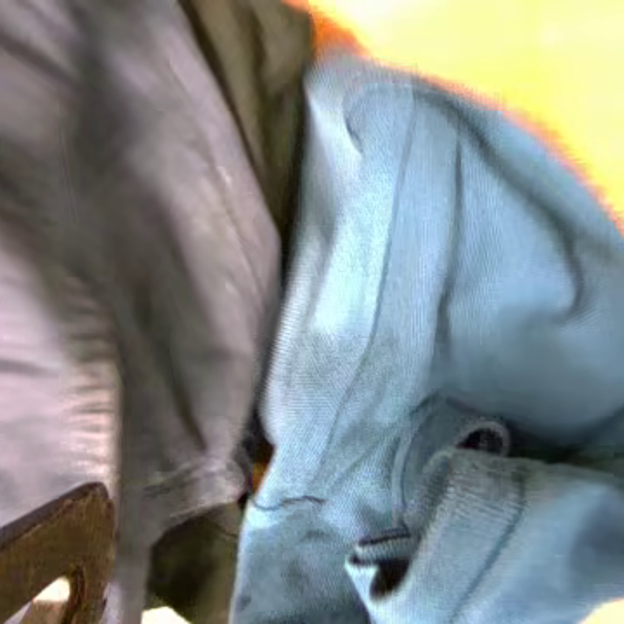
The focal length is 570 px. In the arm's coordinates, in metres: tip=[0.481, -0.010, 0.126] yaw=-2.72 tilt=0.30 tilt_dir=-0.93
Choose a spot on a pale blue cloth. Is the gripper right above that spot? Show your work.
Pale blue cloth: at (517, 382)
Going straight down, the gripper lands at: (411, 360)
Error right in the image ≈ 0.040 m
Error up in the image ≈ -0.010 m
Image right, in the arm's axes = (cos(yaw), sin(yaw)) = (cos(-2.72), sin(-2.72)) = (-0.912, -0.409)
Image up, in the arm's axes = (-sin(yaw), cos(yaw)) = (0.409, -0.912)
Move = error right × image right + error up × image up = 0.040 × (-0.912, -0.409) + (-0.010) × (0.409, -0.912) = (-0.041, -0.007) m
Goal = tip + move = (0.481, -0.010) + (-0.041, -0.007) = (0.440, -0.017) m
Distance to move = √((-0.041)² + (-0.007)²) = 0.042 m
Lined up (within 0.02 m)? 0.042 ≥ 0.02, so no
